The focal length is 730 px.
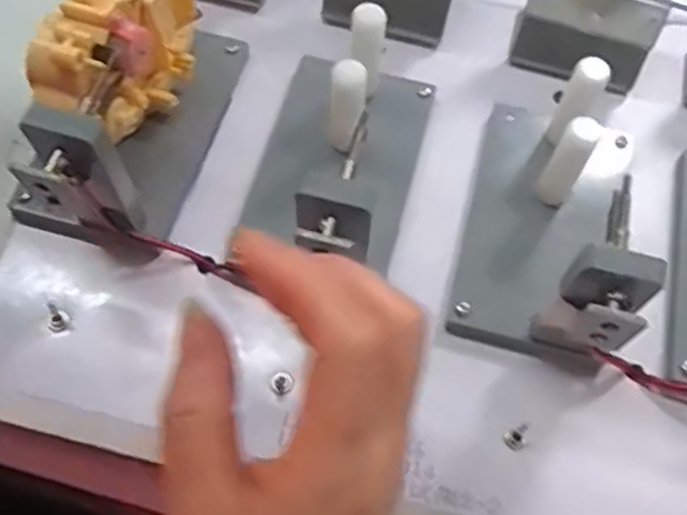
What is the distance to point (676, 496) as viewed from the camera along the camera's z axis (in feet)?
0.936

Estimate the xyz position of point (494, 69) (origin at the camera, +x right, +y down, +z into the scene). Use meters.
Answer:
(0.079, -0.098, 0.373)

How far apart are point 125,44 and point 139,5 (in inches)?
1.04

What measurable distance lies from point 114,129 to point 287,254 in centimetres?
12.8

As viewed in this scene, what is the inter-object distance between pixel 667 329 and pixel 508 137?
0.115 metres

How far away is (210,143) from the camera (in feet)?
1.140

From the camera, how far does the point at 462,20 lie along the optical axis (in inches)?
14.99

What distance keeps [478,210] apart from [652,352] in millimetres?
97

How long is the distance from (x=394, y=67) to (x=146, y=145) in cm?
12.8

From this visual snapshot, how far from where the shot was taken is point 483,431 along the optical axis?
0.971 ft

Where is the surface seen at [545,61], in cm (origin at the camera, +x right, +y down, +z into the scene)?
(10.3, -9.9, 36.3)

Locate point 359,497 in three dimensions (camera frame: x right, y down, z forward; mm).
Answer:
(5, 65, 199)

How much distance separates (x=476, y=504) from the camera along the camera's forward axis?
0.927 feet

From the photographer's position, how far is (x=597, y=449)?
11.53 inches

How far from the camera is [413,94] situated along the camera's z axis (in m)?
0.352

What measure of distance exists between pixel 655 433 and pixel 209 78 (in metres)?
0.256

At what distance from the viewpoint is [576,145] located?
0.291m

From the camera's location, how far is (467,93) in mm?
366
